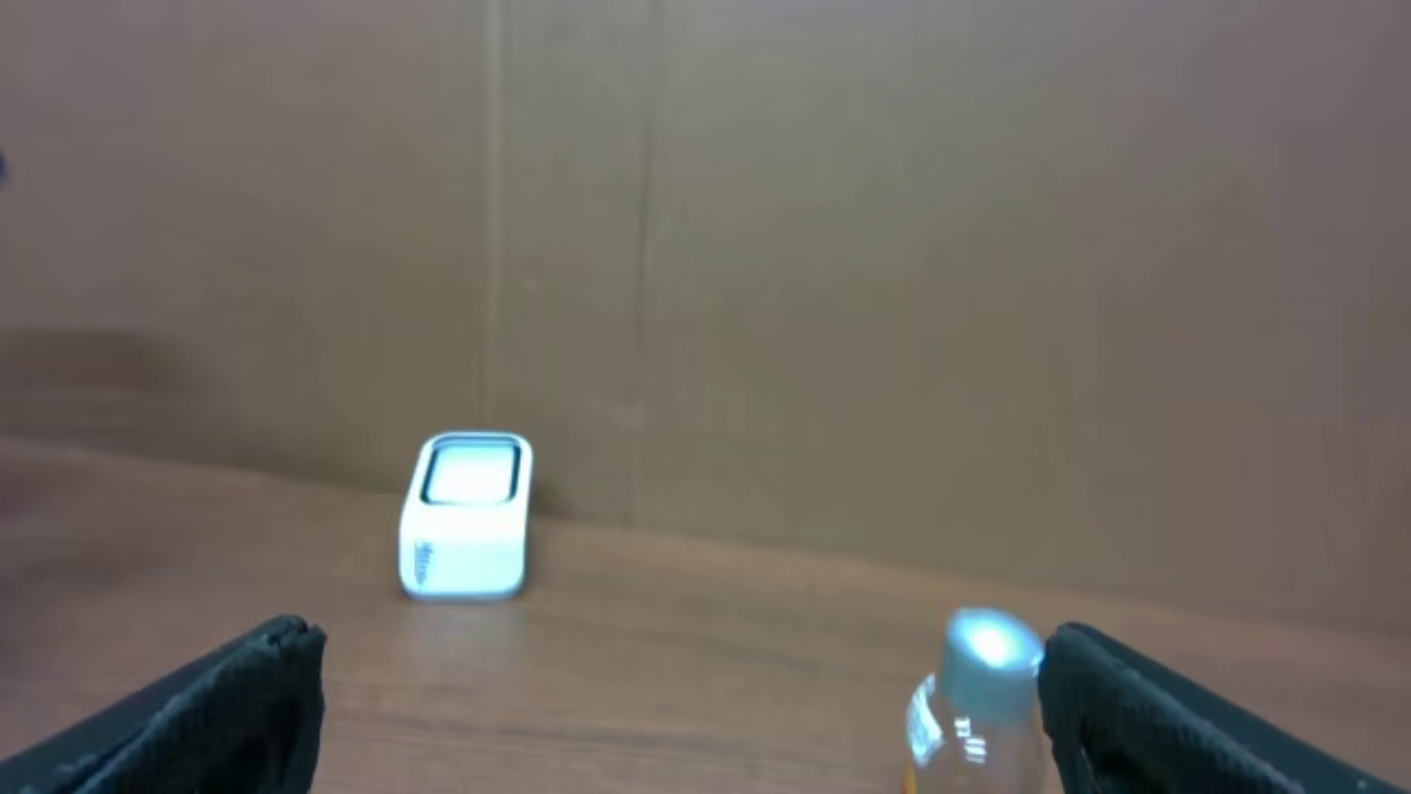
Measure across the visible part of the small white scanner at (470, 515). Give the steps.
True size ≈ 9.0 cm
Edge pixels: (403, 511), (526, 520)
Apparent size = sqrt((526 - 403)^2 + (520 - 511)^2) = 123 px
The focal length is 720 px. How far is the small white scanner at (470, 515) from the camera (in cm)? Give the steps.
Depth = focal length * true size / apparent size = 720 * 9.0 / 123 = 52.7 cm
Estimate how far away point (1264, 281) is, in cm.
52.5
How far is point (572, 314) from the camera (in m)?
0.634
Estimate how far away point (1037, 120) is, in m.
0.530
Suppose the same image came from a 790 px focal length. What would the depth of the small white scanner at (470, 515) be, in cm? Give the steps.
Depth = focal length * true size / apparent size = 790 * 9.0 / 123 = 57.8 cm
